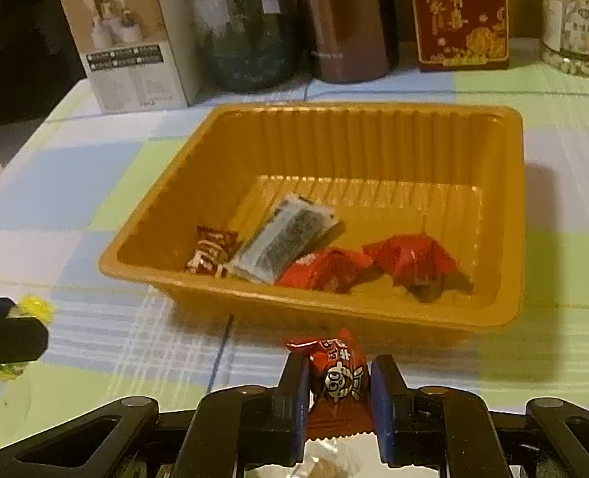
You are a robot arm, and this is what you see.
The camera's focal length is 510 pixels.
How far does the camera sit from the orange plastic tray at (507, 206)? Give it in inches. ~12.2in
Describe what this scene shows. A black gripper holds a small red and gold wrapped item in front of an orange-yellow plastic tray. The tray contains a few small wrapped items and sits on a checked tablecloth in pale blue, green and white. Several containers and packages stand behind it.
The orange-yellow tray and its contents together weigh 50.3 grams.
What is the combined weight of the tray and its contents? 50.3 grams
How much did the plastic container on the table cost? Can't tell from the photo.
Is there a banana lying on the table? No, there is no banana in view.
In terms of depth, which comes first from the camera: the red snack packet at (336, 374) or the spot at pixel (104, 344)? the red snack packet at (336, 374)
